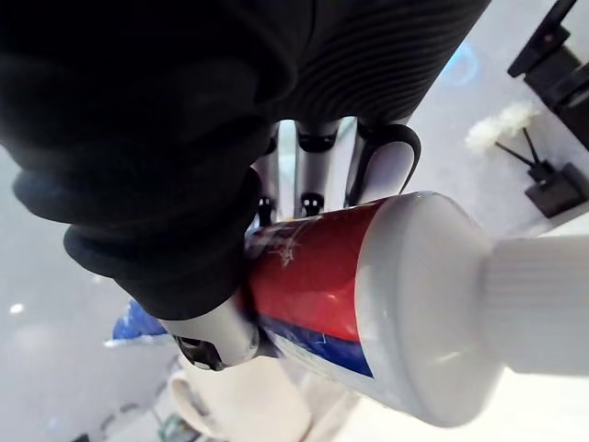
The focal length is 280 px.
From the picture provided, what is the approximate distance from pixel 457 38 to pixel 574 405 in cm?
29.4

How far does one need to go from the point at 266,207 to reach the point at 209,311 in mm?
59

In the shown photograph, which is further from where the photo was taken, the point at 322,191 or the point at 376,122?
the point at 322,191

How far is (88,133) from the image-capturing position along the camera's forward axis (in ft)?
0.15

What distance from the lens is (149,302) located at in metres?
0.08

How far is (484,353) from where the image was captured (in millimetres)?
62

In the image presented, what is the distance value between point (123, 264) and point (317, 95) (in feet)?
0.21

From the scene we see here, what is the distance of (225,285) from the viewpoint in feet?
0.26

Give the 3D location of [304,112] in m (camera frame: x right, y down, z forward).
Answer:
(0.005, -0.035, 0.084)

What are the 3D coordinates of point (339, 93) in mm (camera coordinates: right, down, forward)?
(14, -37, 76)

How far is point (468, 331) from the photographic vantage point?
61 mm

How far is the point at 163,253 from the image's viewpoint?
2.50 inches

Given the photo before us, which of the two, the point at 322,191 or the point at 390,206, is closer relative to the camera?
the point at 390,206

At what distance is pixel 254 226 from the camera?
12.6 cm

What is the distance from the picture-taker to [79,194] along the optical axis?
0.05m

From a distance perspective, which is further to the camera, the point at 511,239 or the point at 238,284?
the point at 238,284

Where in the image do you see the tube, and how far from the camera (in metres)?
(368, 295), 0.063 metres

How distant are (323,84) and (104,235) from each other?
0.06m
